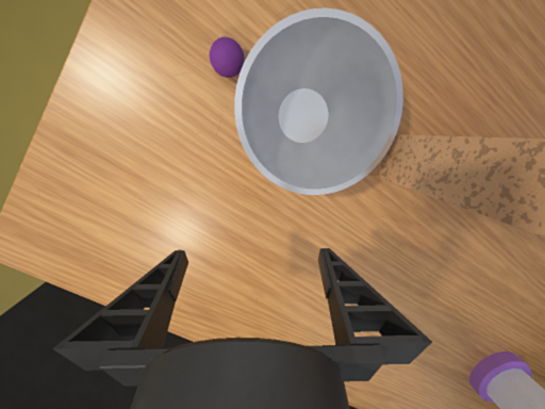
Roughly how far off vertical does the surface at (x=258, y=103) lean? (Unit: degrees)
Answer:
35 deg
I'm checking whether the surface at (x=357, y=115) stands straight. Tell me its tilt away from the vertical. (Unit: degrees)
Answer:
37 deg
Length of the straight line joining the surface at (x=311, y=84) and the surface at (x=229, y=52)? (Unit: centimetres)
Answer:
8.0 centimeters
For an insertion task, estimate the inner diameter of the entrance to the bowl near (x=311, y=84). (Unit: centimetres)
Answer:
12.0 centimeters
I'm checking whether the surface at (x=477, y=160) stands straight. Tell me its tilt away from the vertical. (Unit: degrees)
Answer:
0 deg
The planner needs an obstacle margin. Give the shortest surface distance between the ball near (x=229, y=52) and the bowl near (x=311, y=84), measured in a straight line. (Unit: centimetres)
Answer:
2.0 centimeters
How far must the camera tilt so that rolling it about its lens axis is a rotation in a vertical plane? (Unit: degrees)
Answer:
71 deg
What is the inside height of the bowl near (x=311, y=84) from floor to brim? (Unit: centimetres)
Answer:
5.8 centimeters
